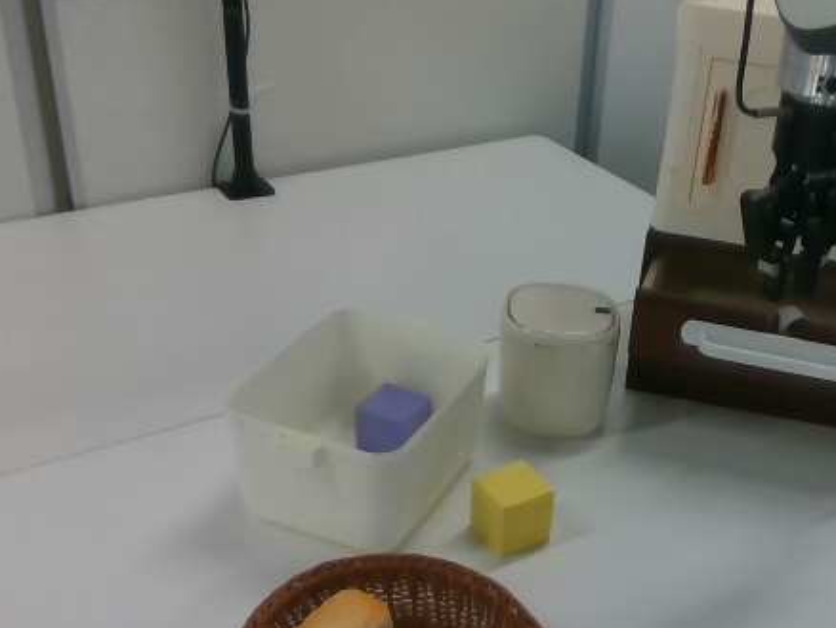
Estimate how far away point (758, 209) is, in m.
0.962
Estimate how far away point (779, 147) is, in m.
0.968
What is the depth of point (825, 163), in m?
0.952
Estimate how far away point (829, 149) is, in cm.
94.6
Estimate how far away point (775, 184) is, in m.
0.975
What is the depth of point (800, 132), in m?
0.947
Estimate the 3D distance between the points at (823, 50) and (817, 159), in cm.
15.6
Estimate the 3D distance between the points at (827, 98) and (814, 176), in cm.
7.8
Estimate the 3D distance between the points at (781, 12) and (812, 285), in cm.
29.5
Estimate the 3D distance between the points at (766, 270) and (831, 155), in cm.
11.7
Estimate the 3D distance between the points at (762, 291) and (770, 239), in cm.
5.8
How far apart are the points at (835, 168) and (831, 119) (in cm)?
4.2
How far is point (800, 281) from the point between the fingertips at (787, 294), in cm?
2.2
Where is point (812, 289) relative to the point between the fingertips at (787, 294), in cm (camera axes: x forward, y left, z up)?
0.1, -2.2, 0.5
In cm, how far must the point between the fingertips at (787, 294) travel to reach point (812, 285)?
2.4
